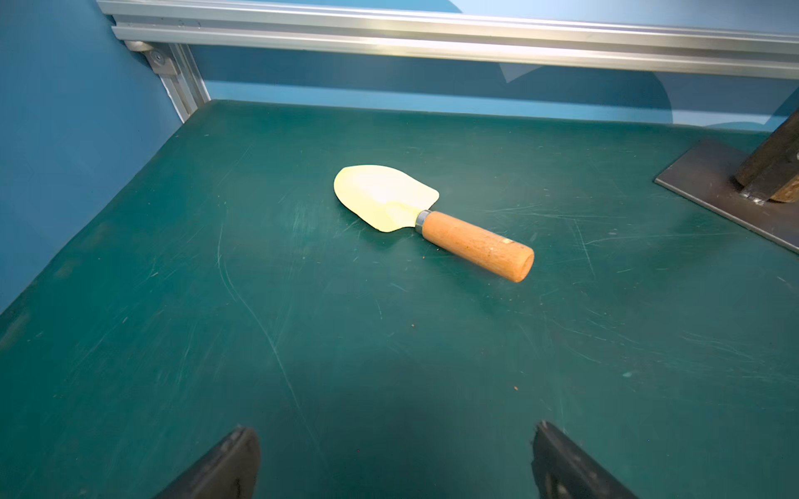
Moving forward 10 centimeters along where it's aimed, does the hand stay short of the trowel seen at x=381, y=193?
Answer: Yes.
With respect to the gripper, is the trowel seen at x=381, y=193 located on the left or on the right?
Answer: Looks like left.
